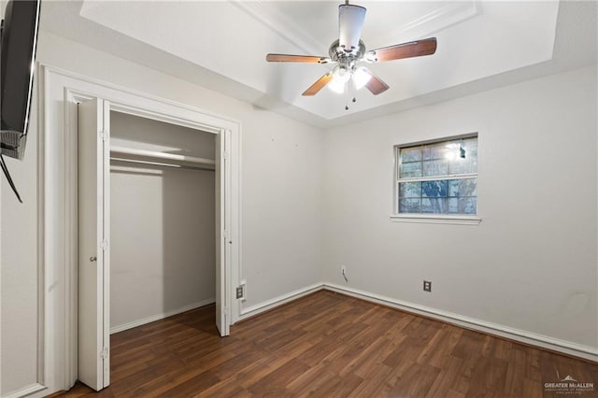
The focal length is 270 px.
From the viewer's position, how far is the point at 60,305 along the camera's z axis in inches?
72.2

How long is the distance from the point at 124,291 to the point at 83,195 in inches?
49.1

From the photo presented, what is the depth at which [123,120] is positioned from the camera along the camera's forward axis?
265 centimetres

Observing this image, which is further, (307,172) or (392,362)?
(307,172)

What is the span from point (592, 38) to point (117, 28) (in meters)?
3.32

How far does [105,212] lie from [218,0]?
1.77 m

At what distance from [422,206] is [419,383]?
1940 millimetres

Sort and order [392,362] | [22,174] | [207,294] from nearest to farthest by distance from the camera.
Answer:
[22,174] → [392,362] → [207,294]

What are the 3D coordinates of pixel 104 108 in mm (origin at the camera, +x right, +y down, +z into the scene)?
(-1365, -632, 1889)

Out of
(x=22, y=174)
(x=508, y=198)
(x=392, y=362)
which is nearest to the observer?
(x=22, y=174)

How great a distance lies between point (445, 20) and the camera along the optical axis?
7.59 ft

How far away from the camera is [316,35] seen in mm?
2574

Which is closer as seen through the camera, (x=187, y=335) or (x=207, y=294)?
(x=187, y=335)

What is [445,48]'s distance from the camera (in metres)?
2.51

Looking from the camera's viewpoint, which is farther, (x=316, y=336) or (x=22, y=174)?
(x=316, y=336)

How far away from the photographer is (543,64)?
88.2 inches

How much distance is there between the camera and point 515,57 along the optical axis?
2275mm

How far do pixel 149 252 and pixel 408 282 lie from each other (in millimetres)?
2954

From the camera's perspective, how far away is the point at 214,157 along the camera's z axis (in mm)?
3350

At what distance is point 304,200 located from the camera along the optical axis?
3777 mm

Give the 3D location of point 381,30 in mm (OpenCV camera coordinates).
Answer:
(772, -1574, 2516)

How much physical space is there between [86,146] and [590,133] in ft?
12.9

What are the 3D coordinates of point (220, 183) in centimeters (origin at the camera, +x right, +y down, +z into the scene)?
(-78, -15, 265)
